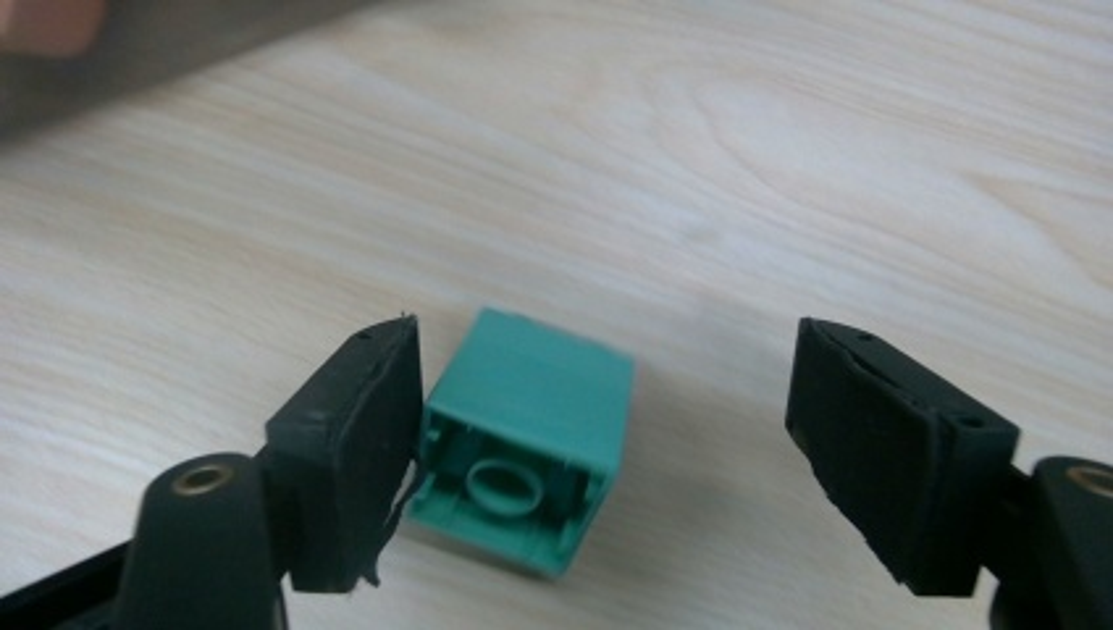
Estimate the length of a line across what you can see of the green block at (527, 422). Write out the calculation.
Physical size ≈ 4.6 cm
Edge pixels: (480, 546), (563, 331)
Apparent size = √((563 - 480)² + (546 - 331)²) = 230 px
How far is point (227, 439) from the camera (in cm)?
11.5
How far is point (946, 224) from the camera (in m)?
0.134
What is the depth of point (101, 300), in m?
0.120
